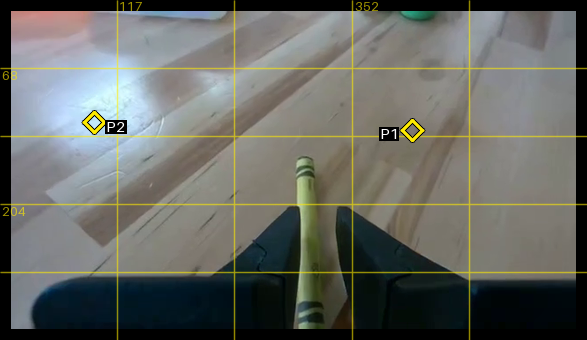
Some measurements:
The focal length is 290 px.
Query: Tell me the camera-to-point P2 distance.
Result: 0.156 m
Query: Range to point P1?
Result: 0.171 m
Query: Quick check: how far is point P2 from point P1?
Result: 0.182 m
